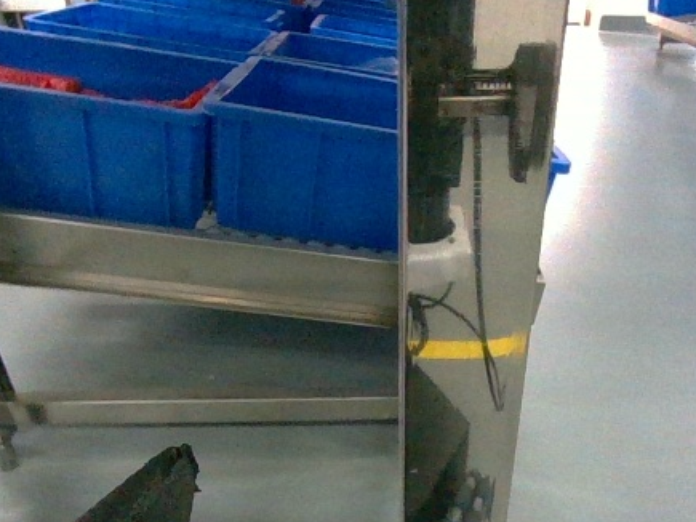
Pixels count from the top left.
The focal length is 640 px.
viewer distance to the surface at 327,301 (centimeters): 88.6
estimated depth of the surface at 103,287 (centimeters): 89.2
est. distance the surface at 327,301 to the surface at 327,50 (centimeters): 80.9
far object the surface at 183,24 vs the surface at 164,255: surface at 183,24
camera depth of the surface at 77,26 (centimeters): 130.5
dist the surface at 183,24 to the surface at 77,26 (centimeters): 28.8
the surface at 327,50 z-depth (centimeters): 149.5
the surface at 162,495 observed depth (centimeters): 8.9
